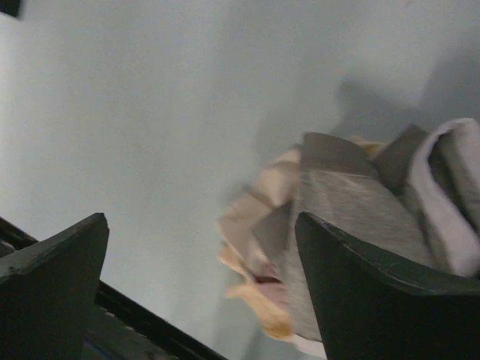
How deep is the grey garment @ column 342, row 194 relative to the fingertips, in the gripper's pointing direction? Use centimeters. Roughly 5.7 cm.
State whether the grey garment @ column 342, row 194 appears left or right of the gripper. Right for the grey garment @ column 342, row 194.
